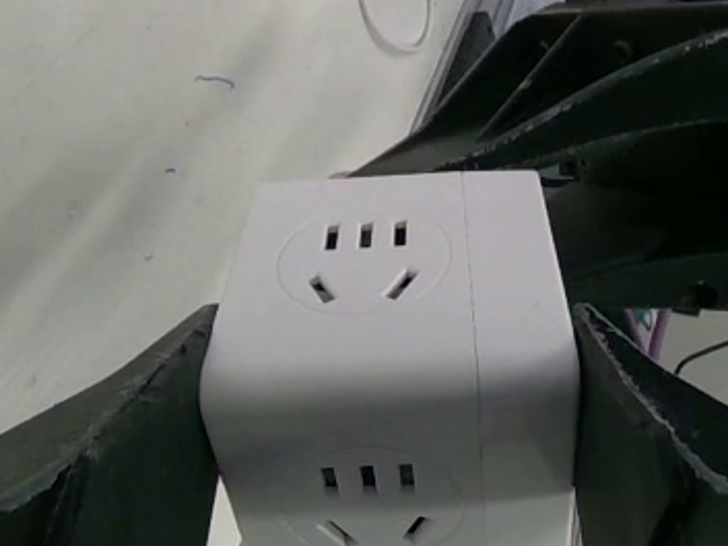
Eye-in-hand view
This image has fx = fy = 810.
**Can you tell me the distance from the gripper's fingers to the larger white adapter (m)? Answer in a sentence.**
The larger white adapter sits 0.029 m from the gripper's fingertips.

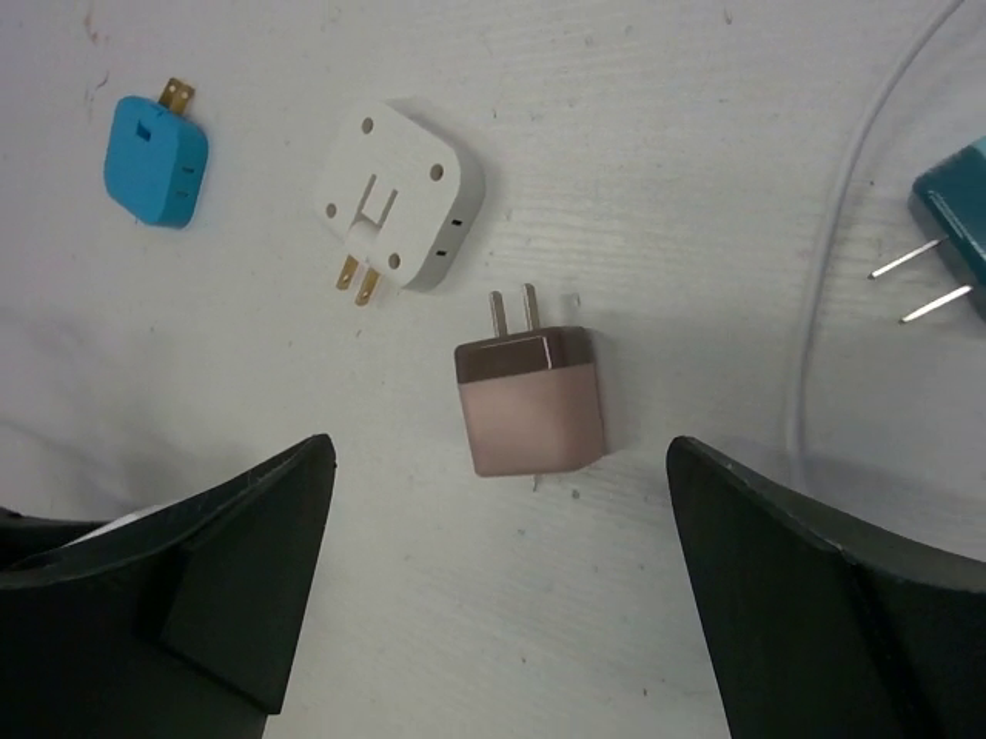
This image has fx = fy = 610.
**Can you tell me the distance from the gripper's fingers to the larger white adapter (m)? Answer in a sentence.**
The larger white adapter sits 0.118 m from the gripper's fingertips.

